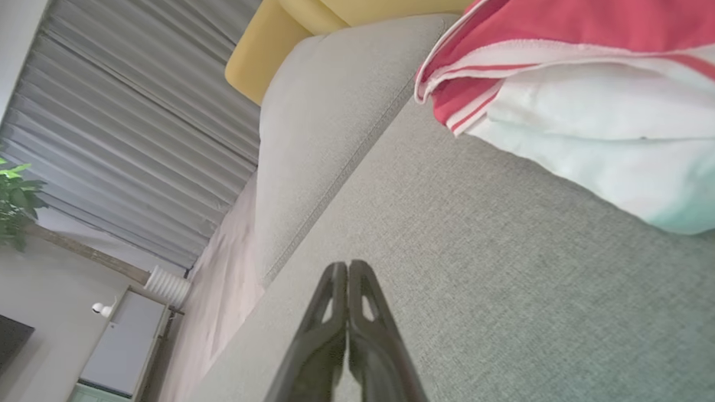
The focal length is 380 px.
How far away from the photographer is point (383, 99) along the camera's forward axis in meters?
0.580

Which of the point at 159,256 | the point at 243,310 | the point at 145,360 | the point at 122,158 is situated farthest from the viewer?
the point at 159,256

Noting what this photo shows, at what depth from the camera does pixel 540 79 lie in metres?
0.171

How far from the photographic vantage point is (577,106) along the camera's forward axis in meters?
0.158

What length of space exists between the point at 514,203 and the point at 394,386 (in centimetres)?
15.3

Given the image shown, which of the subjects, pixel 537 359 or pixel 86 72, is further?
pixel 86 72

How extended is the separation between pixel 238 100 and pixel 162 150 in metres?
0.858

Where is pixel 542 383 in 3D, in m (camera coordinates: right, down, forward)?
(0.070, 0.068, 0.137)

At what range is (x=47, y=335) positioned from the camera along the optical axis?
2.434 m

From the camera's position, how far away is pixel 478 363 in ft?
0.525

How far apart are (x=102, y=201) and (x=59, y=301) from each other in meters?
1.173

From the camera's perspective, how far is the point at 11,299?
2484 millimetres

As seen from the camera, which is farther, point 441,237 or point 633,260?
point 441,237

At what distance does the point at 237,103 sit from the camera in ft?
11.613

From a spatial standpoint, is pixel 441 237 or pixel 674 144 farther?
pixel 441 237

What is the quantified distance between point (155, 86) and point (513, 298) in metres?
3.819

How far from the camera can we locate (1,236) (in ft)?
8.725

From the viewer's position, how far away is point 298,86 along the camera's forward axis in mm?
1252

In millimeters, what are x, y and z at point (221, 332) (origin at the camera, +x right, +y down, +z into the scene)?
(-702, 679, 1864)

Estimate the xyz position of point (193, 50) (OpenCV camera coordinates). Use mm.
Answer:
(-1407, -1286, 3321)

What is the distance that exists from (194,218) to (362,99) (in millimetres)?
3647

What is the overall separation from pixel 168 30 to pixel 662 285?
3814 mm

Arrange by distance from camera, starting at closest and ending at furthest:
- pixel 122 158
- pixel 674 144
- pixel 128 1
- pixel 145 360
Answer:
pixel 674 144 < pixel 145 360 < pixel 128 1 < pixel 122 158
